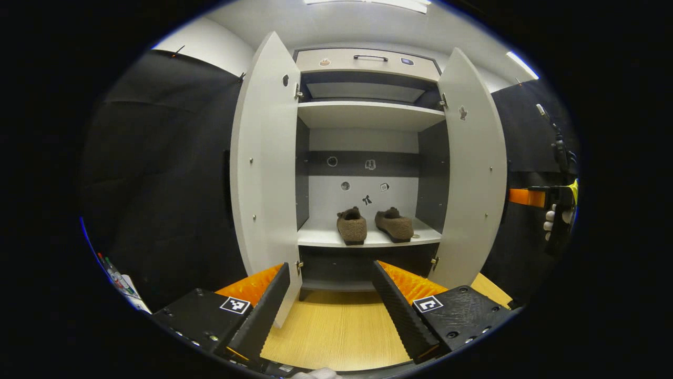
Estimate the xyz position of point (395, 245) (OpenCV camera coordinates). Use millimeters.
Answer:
(168, 170, 430)

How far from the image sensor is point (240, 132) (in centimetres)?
18.8

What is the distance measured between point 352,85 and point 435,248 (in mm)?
703

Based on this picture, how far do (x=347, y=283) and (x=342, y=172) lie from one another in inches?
19.17

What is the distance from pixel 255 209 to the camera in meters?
0.246

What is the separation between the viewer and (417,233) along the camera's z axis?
1.586ft

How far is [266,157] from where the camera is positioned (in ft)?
0.907

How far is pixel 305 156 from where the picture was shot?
2.090ft

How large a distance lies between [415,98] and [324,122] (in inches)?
16.25

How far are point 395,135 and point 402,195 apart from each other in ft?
0.990

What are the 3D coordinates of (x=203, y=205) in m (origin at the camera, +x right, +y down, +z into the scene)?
(-0.667, 0.077, 0.653)

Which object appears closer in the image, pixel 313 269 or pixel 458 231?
pixel 458 231

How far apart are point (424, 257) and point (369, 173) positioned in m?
0.441

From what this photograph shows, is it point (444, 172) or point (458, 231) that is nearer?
point (458, 231)

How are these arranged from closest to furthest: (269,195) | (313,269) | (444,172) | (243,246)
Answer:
(243,246) < (269,195) < (444,172) < (313,269)

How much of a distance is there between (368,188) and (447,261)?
456mm

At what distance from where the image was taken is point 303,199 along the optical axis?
24.58 inches

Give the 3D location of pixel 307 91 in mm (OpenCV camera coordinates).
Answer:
(-104, -427, 521)

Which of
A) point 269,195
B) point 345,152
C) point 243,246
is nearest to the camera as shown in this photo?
point 243,246

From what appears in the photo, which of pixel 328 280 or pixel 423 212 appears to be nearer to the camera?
pixel 328 280

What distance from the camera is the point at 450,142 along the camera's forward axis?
1.272 feet

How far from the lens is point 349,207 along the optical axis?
0.716 metres

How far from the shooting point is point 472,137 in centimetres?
28.1
